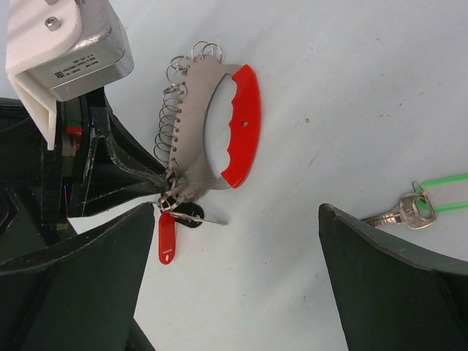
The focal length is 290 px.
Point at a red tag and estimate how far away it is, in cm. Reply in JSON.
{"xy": [166, 219], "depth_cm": 25.9}
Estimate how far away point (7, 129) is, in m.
0.160
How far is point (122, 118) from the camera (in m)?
0.325
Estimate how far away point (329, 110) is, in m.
0.240
